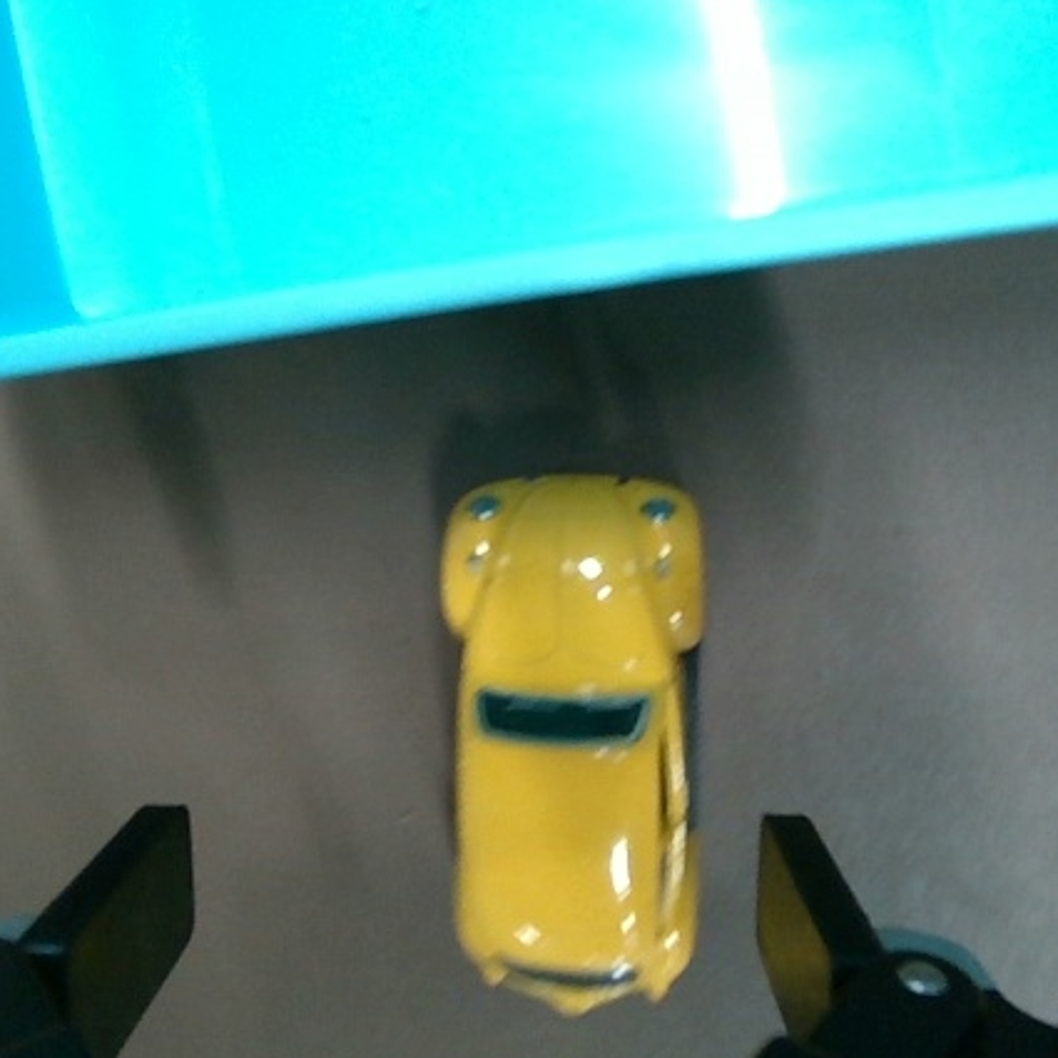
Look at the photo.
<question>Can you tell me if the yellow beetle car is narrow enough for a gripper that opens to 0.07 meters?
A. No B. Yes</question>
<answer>B</answer>
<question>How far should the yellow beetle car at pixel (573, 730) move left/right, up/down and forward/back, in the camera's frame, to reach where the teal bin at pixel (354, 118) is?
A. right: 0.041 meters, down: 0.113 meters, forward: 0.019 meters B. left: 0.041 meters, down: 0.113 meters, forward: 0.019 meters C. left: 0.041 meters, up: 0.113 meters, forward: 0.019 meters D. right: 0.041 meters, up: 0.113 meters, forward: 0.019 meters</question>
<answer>C</answer>
